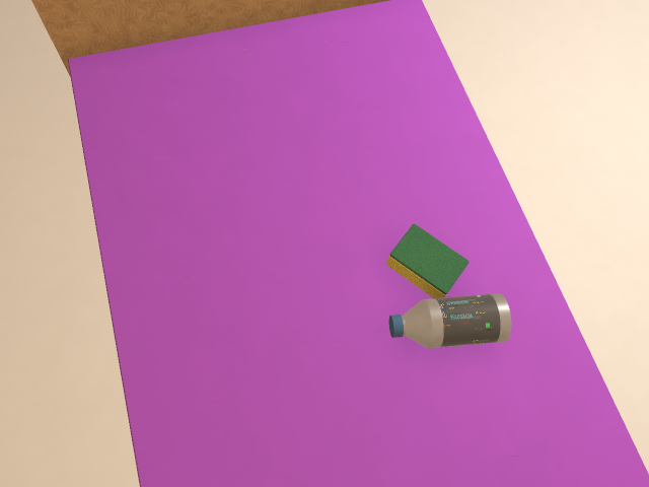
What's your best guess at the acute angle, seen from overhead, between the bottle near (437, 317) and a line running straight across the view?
About 6°.
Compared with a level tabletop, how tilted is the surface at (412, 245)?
About 0°.
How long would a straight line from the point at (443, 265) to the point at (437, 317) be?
About 9 centimetres.
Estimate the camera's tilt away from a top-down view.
About 24°.
